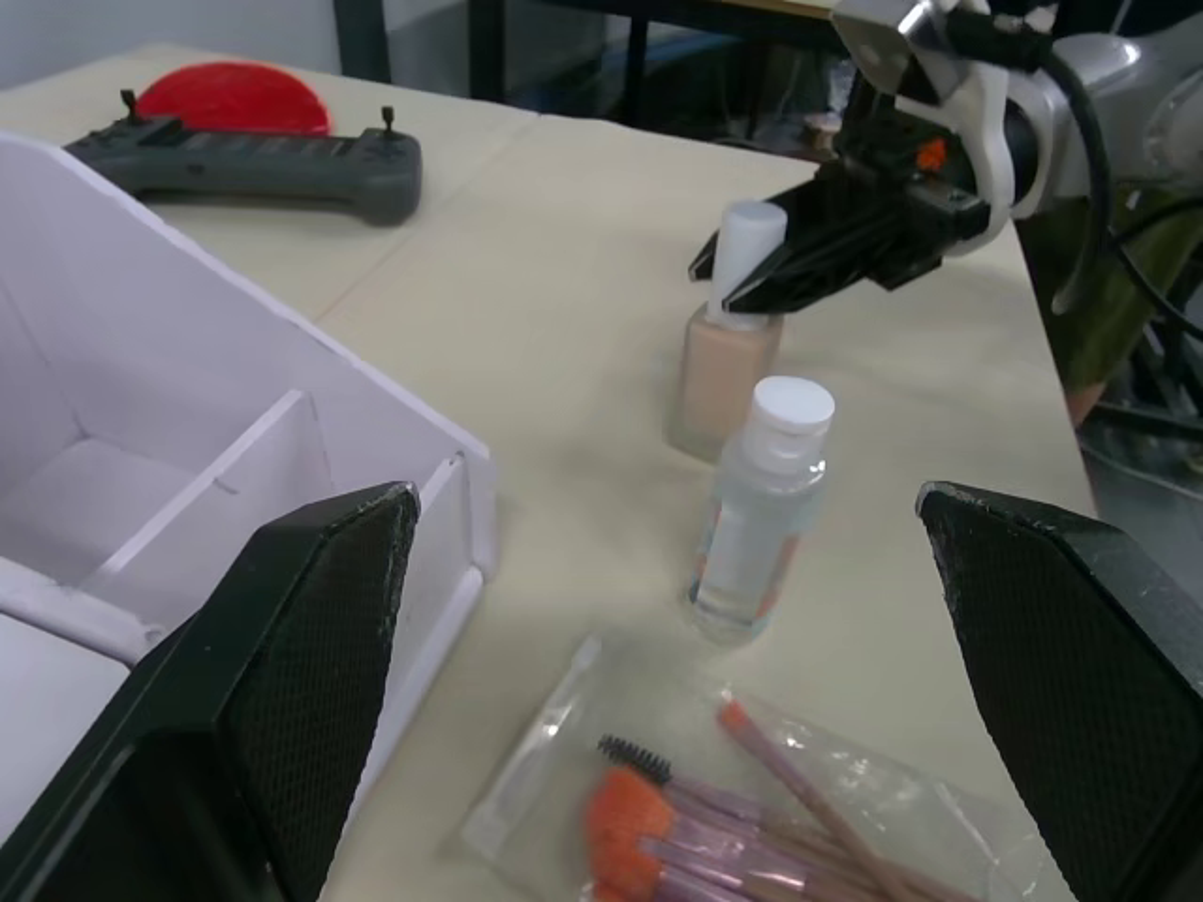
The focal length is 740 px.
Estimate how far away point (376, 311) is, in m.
0.41
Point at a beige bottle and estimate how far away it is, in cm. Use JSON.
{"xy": [728, 356], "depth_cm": 30.1}
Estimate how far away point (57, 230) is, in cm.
22.0
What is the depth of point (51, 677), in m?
0.11
